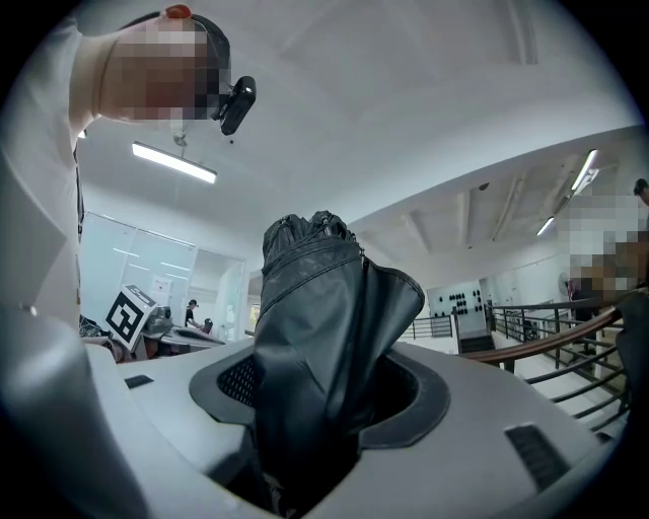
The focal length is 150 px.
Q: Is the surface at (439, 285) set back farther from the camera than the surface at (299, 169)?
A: yes
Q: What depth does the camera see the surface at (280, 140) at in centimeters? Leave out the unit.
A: 190
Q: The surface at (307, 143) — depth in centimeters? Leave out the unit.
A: 197
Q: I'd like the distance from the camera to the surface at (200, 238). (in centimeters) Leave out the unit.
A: 227
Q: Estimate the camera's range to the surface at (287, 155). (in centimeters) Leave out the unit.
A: 214
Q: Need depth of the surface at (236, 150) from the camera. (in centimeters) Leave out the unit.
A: 194
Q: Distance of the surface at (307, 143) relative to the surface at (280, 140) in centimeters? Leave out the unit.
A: 41
